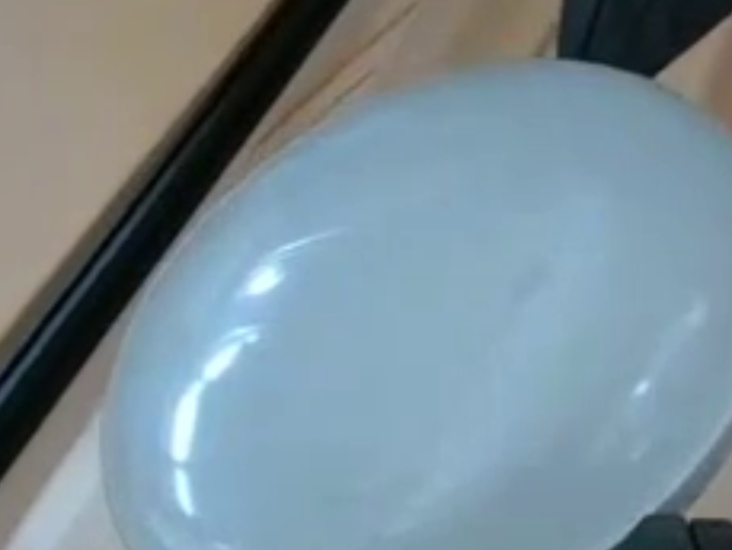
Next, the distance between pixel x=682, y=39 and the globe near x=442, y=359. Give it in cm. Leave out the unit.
6.3
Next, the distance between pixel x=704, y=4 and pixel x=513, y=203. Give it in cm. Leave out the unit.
4.6
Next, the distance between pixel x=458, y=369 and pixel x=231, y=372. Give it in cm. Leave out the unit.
3.3
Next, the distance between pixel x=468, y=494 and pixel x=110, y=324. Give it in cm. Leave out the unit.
36.9
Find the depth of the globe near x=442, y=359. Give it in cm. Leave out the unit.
13.2
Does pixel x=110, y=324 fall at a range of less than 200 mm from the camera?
no
